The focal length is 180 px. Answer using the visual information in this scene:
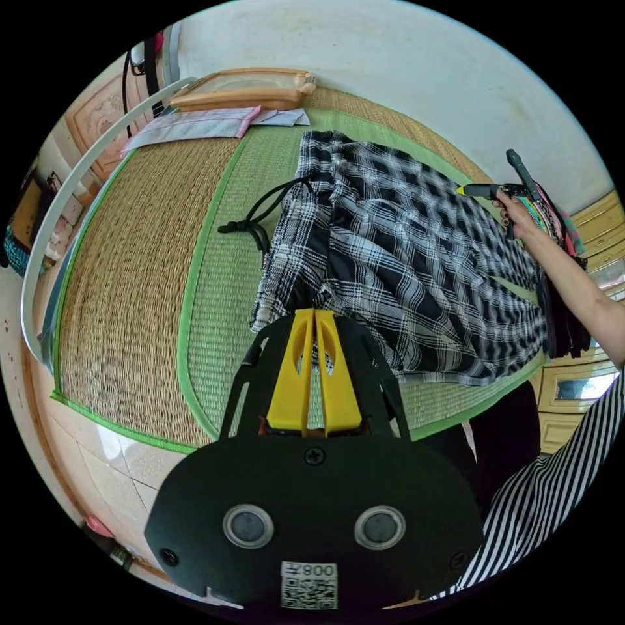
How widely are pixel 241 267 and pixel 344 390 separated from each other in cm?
16.6

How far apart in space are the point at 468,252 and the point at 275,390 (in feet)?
1.31

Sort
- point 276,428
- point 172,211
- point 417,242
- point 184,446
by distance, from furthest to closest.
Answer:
point 417,242 → point 172,211 → point 184,446 → point 276,428

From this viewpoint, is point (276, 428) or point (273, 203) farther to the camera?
point (273, 203)

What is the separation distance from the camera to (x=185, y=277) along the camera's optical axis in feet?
0.56

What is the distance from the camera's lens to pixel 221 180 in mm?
196

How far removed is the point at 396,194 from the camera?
0.26m

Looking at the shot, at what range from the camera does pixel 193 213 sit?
18.2 cm

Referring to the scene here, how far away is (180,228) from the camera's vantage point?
0.18 m

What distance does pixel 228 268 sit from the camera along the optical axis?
0.18m

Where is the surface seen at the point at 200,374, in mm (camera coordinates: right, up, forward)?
(-115, -56, 156)

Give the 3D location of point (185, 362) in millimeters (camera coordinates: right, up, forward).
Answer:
(-130, -45, 154)

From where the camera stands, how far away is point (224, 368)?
162 millimetres

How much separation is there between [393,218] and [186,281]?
0.29m

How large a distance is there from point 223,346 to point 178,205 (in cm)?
20.6

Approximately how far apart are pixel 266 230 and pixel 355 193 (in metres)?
0.14

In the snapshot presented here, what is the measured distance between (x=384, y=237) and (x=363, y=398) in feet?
0.74

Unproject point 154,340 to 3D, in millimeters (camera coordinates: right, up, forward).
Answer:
(-172, -25, 149)

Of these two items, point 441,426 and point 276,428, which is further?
point 441,426

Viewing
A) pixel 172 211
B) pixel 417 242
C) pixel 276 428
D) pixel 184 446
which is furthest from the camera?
pixel 417 242

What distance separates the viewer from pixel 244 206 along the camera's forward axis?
0.20m

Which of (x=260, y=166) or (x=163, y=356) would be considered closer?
(x=163, y=356)

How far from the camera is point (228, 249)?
184 millimetres
